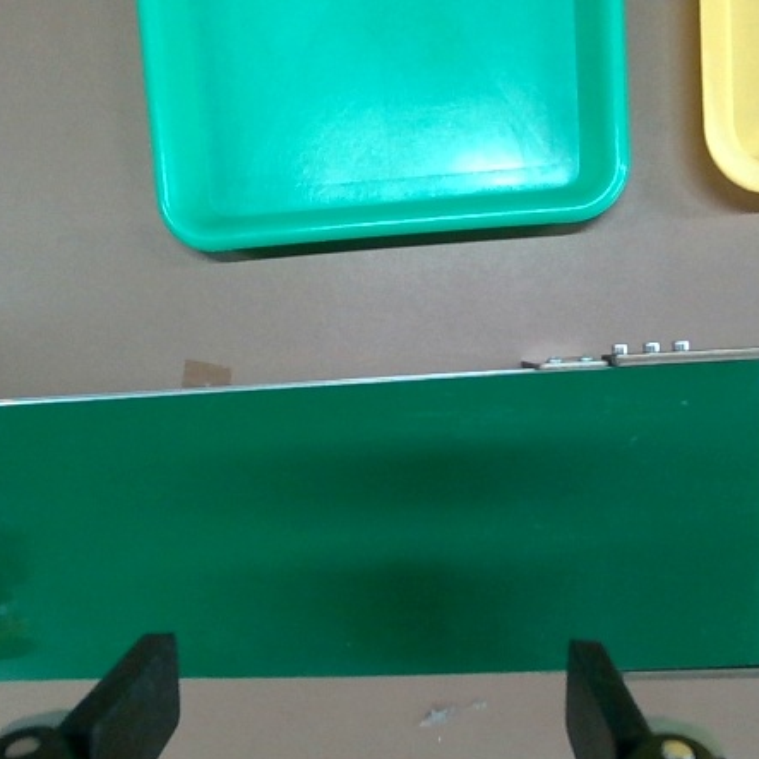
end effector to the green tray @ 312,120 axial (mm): 232
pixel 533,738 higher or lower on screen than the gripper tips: lower
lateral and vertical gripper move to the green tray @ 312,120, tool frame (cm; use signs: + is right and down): (-4.9, -19.9)
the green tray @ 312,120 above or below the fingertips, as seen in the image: above
